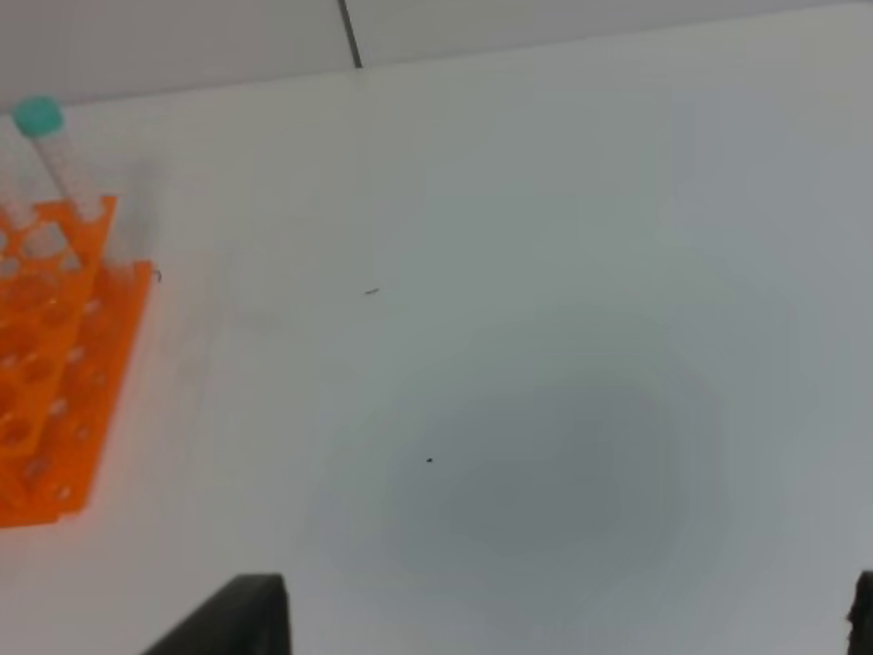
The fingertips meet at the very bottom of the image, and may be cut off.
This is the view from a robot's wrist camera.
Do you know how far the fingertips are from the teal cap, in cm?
The gap is 44.6 cm.
